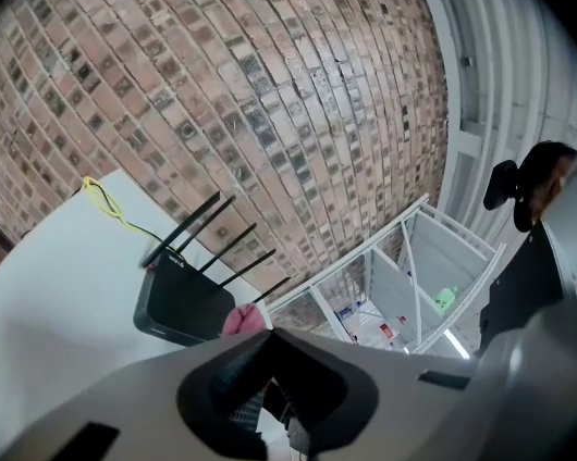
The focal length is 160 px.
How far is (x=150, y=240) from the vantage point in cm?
31.9

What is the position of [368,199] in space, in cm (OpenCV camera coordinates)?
(42.1, -16.7, 83.4)

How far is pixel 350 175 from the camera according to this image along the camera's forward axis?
0.700 meters

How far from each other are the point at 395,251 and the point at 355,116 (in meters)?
1.229

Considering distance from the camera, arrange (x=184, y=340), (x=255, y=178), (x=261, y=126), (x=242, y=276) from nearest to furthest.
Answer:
(x=184, y=340), (x=261, y=126), (x=255, y=178), (x=242, y=276)

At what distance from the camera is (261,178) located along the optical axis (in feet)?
1.798

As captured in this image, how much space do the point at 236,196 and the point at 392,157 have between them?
77.9 centimetres

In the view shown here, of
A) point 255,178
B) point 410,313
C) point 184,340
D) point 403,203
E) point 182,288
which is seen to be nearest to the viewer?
point 184,340

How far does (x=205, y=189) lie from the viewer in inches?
19.01

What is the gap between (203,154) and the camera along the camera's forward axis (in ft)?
1.409

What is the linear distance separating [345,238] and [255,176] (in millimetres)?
624

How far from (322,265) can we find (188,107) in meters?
0.953

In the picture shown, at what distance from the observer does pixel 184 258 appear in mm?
416

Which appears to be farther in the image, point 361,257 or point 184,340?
point 361,257

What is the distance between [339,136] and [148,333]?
778mm

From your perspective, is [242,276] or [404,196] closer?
[242,276]

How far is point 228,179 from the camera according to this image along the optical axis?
19.68 inches

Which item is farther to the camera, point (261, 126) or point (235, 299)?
point (235, 299)

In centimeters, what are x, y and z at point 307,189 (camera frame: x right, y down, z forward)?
(7.6, -16.2, 64.9)

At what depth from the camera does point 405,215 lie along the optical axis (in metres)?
0.973

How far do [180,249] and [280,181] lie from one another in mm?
399

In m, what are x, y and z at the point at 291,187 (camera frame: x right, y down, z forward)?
(0.011, -0.161, 0.613)

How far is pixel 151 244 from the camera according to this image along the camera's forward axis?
1.036 feet
